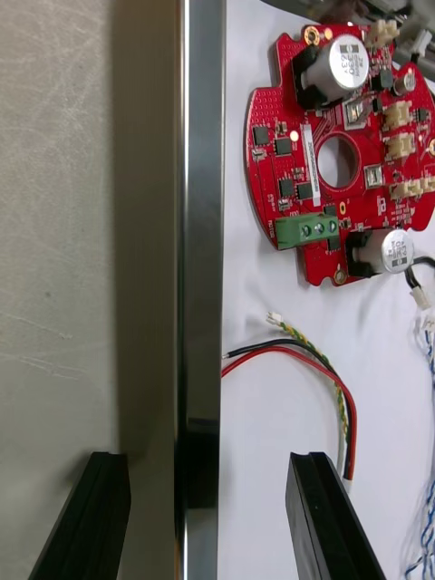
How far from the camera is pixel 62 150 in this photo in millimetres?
90

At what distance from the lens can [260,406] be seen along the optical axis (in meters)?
0.14

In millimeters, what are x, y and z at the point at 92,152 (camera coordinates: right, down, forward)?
(-31, -36, 94)

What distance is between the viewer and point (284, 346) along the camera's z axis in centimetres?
13.9

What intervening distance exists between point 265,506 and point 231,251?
0.10 metres

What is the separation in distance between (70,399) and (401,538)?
0.728 feet

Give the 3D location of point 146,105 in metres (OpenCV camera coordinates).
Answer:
(-0.018, -0.052, 0.100)

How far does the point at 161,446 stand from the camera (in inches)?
4.46

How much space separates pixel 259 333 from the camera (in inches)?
5.20

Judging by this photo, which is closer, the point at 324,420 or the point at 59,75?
the point at 59,75

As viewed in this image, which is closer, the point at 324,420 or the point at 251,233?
the point at 251,233

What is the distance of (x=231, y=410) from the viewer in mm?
129

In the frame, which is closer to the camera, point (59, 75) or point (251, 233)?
point (59, 75)

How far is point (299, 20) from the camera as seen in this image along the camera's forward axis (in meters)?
0.13

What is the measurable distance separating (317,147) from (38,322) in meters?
0.11

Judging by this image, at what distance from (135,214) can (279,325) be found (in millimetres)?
69

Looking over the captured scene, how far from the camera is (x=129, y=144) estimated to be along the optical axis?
0.323 ft

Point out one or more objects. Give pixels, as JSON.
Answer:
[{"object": "circuit board", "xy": [336, 146]}]
